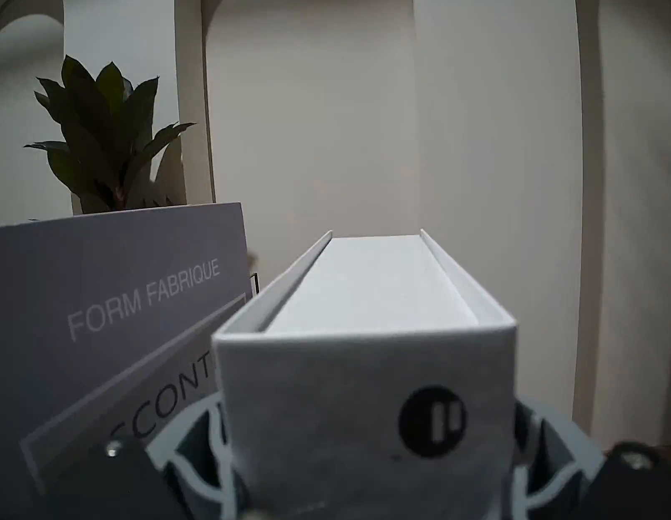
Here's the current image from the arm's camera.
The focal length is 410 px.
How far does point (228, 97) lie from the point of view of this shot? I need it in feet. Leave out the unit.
5.0
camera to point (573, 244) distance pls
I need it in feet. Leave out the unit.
3.9
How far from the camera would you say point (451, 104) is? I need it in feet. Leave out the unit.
3.9
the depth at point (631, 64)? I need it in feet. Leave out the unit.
4.0
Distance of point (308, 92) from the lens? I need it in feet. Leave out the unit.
4.8
